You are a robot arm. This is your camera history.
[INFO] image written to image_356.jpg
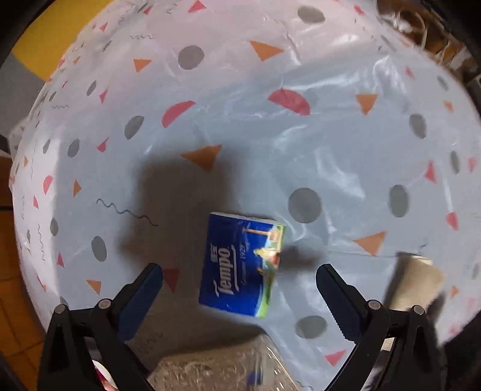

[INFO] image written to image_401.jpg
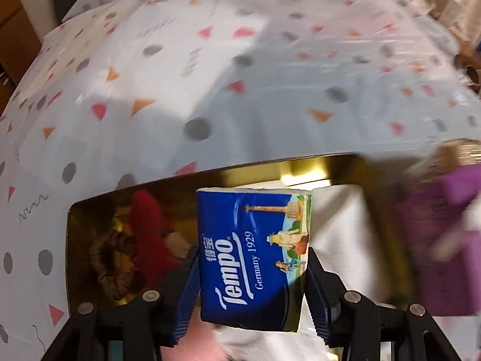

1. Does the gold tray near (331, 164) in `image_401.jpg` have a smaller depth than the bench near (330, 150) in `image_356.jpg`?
No.
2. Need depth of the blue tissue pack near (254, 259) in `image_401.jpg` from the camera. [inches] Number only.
3.6
